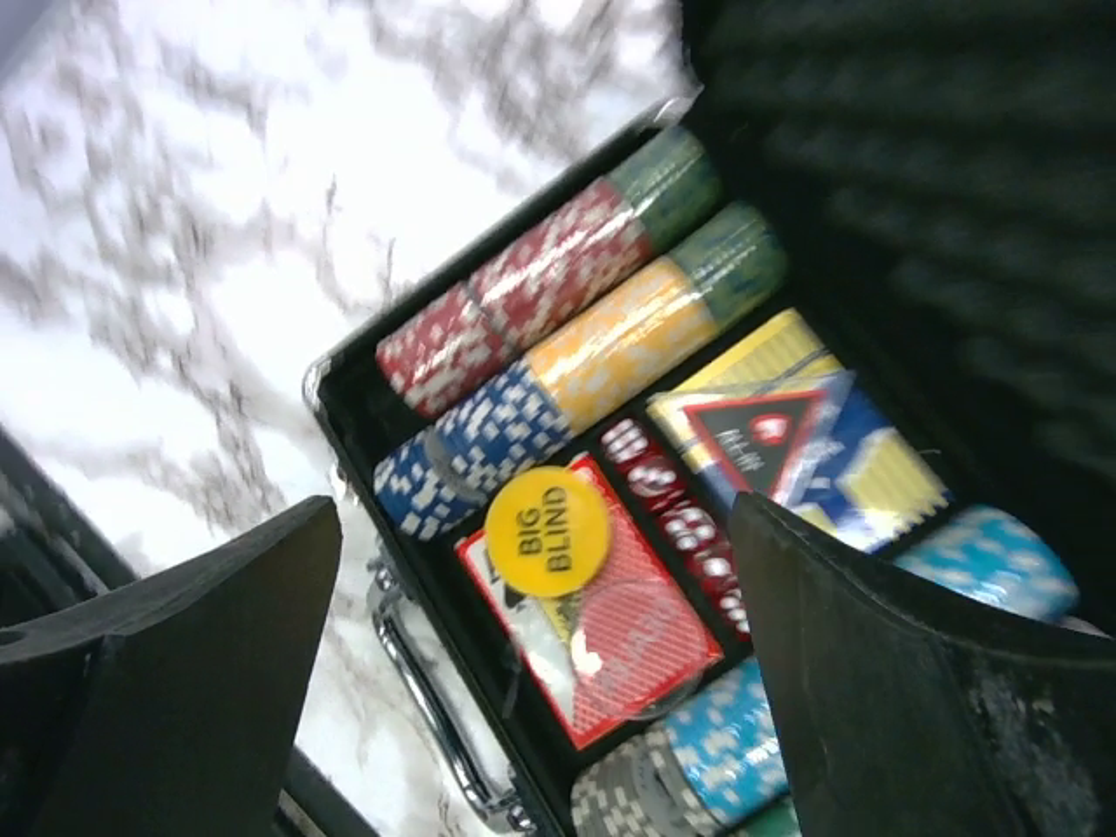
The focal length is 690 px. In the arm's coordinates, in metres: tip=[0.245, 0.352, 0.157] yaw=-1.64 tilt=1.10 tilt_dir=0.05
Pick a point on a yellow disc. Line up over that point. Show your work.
Yellow disc: pixel (548, 536)
Where the gripper would land: (612, 537)
Gap right in the image ~ -0.024 m
Gap up in the image ~ 0.000 m
Image right, in the arm's axes = (cos(yaw), sin(yaw)) = (cos(-1.64), sin(-1.64)) = (-0.069, -0.998)
Image up, in the arm's axes = (-sin(yaw), cos(yaw)) = (0.998, -0.069)
Move = gap right * image right + gap up * image up = -0.024 * (-0.069, -0.998) + 0.000 * (0.998, -0.069) = (0.002, 0.024) m
Target = tip + move = (0.245, 0.352) + (0.002, 0.024) = (0.247, 0.376) m
Distance to move = sqrt(0.002**2 + 0.024**2) = 0.024 m
Already lined up (within 0.02 m)? 0.024 >= 0.02, so no
